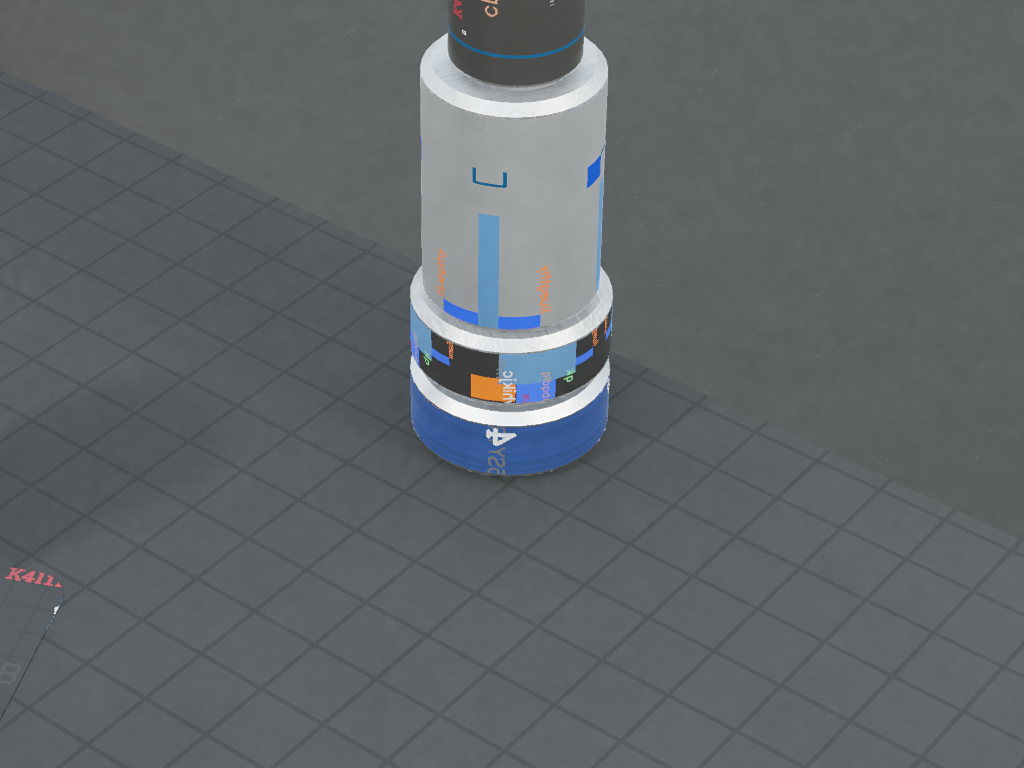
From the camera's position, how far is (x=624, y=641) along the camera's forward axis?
3.470 ft

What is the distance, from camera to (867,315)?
262.2cm

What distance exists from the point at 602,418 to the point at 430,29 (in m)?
1.95

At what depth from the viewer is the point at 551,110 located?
1.03 metres

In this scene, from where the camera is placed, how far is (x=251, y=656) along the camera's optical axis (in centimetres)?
104.8

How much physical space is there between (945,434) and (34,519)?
4.888ft

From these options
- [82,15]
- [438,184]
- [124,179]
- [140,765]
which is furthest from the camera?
[82,15]

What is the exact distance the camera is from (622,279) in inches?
104.90

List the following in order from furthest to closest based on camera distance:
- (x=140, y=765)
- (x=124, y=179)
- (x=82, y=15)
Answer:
(x=82, y=15) > (x=124, y=179) > (x=140, y=765)

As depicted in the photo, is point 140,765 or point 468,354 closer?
point 140,765

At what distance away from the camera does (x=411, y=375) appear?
114.3 cm

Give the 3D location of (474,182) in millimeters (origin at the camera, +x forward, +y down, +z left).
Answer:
(1054, -79, 15)

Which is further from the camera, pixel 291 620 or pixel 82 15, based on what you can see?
pixel 82 15

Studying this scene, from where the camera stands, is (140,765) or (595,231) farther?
(595,231)

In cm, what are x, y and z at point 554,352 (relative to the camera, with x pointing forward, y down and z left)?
(110.0, -1.3, -1.7)

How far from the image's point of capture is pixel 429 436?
113.9 centimetres

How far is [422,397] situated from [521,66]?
169 mm

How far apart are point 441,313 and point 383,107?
1.83 m

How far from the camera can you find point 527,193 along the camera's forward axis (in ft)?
3.46

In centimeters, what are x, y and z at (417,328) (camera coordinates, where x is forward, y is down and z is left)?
(112.0, -2.3, 3.9)

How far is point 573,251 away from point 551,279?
14mm

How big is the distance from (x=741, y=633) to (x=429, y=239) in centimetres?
20.2

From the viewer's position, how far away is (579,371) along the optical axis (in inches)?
43.91
